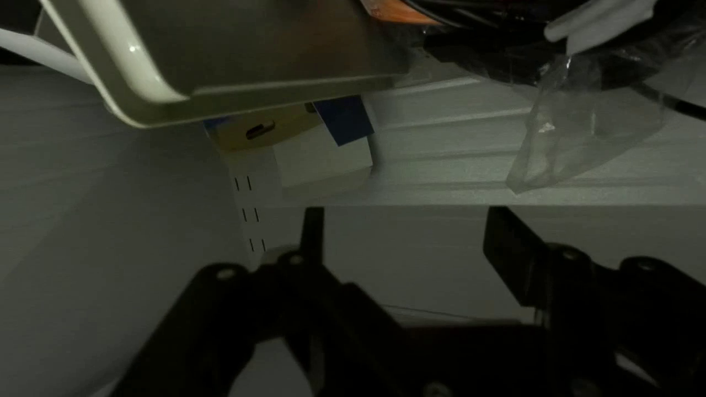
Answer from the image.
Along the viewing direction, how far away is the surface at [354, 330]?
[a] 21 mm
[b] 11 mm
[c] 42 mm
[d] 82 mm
d

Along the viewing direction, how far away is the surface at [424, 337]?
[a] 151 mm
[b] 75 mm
b

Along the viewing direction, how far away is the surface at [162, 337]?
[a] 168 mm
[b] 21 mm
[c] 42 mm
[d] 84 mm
d

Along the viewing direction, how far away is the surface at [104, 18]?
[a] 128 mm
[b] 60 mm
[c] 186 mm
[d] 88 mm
a

